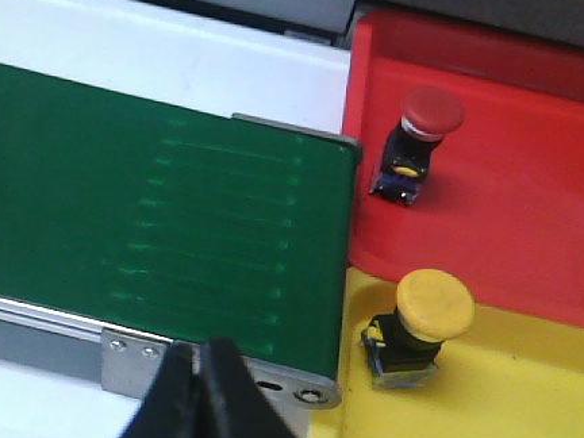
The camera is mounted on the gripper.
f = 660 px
If the photo were rotated 180 degrees, which side would the bright red tray at (522, 208) end up on, left or right?
Answer:
Left.
Measuring sideways from the bright red tray at (522, 208), which edge of the frame, right or left, could a ruler reach only in the longest distance?
Answer:
Left.
